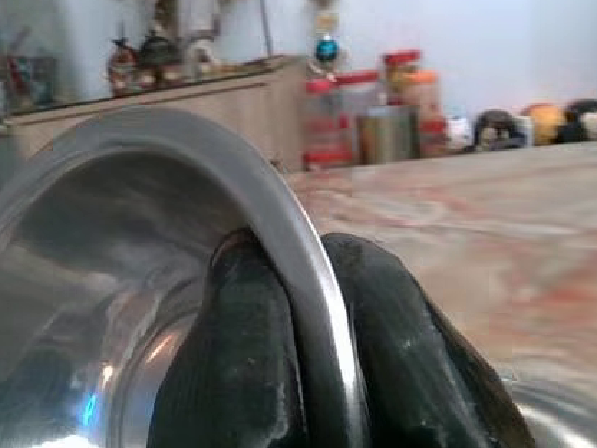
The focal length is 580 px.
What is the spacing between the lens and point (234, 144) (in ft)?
0.30

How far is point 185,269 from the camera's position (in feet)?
0.46

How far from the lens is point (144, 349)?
0.15 m

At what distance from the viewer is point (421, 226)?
2.163 ft

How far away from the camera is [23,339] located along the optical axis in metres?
0.14

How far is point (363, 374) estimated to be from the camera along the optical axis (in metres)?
0.07

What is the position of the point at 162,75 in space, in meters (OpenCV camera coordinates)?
(-0.284, -0.308, 1.179)

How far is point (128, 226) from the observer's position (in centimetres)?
13.2

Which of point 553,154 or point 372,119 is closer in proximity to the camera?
point 553,154

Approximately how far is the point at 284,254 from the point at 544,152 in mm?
961

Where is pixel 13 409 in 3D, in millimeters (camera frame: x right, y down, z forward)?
(-71, 46, 138)

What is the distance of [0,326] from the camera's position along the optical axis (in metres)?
0.14

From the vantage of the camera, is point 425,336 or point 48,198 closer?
point 425,336

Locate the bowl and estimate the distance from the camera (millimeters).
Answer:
(78,348), 144 millimeters

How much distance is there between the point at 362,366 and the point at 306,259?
0.01 metres

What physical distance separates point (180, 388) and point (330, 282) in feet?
0.07

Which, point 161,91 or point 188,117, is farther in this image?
point 161,91
